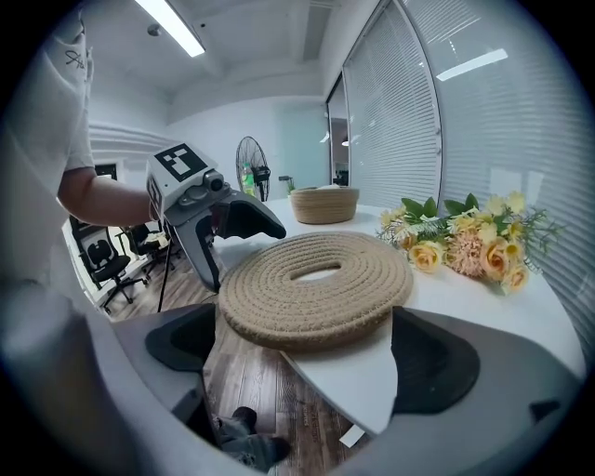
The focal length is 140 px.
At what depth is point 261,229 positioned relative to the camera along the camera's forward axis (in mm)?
229

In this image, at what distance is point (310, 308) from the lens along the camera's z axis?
0.335 ft

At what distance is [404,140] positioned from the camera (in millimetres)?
620

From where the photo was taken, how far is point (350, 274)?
13.7cm

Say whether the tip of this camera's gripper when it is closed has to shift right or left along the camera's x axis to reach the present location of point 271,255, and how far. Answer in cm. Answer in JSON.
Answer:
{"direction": "left", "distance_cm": 2.7}

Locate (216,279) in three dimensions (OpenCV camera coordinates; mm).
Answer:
(-85, 42, 130)

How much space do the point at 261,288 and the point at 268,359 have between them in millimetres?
908

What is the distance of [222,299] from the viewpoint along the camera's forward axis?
110 millimetres

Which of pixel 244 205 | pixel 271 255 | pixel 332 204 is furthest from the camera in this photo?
pixel 332 204

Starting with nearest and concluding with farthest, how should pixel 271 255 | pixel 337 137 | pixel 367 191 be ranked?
pixel 271 255, pixel 367 191, pixel 337 137

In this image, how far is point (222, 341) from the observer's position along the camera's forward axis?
30.55 inches

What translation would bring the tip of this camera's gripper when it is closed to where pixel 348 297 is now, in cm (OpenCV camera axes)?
(4.9, -0.4, 0.3)

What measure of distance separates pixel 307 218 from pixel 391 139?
93.5cm

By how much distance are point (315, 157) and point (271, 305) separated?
253.2 centimetres

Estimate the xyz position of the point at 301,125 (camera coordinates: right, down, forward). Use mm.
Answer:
(56, -1873, 1941)

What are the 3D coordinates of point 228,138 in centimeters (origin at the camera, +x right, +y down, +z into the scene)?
(-118.5, -169.7, 194.6)

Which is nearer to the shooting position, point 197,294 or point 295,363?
point 295,363

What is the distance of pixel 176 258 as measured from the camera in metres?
1.891

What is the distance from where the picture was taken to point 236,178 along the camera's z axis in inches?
87.39

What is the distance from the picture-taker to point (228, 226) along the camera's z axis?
22.5 centimetres

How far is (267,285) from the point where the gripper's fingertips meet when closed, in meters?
0.032

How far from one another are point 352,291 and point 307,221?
0.887ft

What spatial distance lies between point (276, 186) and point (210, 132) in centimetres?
156.0

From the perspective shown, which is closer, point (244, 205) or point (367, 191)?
point (244, 205)

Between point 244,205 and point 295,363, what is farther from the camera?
point 244,205

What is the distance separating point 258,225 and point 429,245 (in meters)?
0.243

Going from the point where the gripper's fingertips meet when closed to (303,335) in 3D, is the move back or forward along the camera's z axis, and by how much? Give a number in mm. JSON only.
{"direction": "back", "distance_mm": 24}
